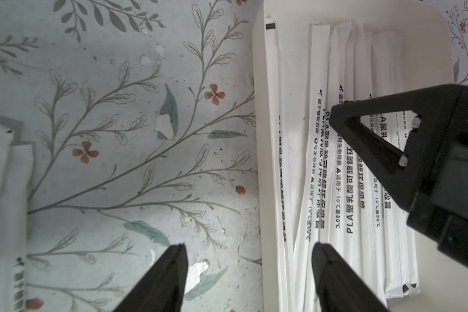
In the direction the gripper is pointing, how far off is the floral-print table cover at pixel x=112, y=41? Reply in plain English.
Along the gripper's pointing direction, the floral-print table cover at pixel x=112, y=41 lies ahead of the fingertips by 9 cm.
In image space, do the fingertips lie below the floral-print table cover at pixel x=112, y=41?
Yes.
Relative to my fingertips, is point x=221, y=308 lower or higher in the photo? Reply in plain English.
Point x=221, y=308 is lower in the photo.
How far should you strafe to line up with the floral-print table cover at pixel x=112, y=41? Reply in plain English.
I need to move sideways to line up with the floral-print table cover at pixel x=112, y=41, and the move is 9 cm left.
